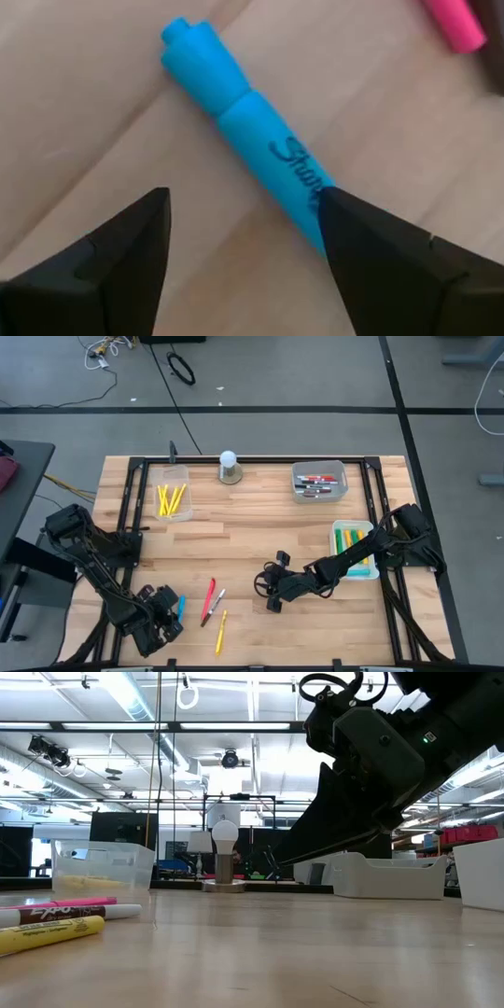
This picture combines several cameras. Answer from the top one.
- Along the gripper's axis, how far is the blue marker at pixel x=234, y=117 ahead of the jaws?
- 11 millimeters.
